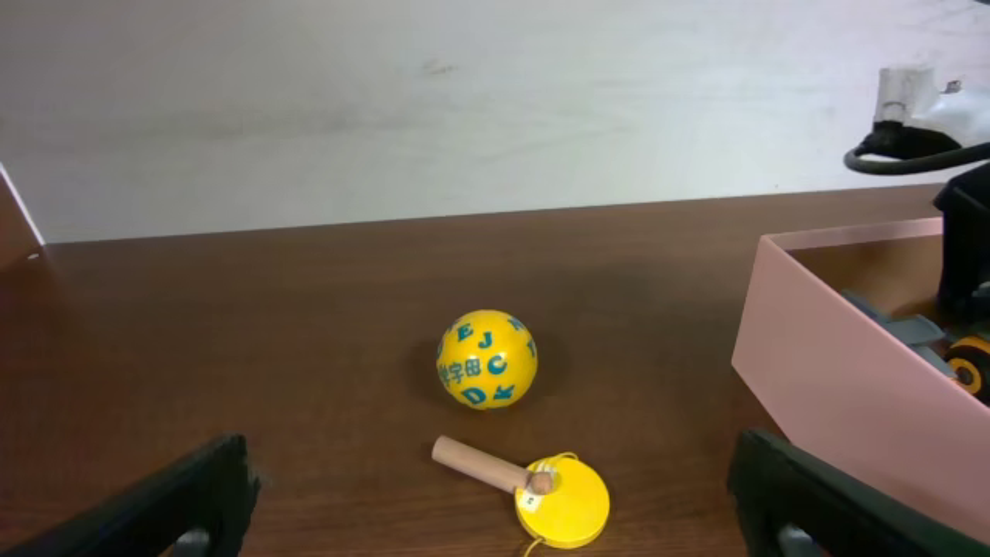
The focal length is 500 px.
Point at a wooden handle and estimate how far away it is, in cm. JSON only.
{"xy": [506, 477], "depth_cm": 27.5}
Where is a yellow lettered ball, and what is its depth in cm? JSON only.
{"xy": [486, 353], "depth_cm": 30.2}
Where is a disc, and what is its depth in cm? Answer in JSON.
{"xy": [562, 515], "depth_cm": 25.6}
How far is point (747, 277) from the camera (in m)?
0.46
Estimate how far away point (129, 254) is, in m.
0.59
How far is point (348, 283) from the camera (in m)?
0.49
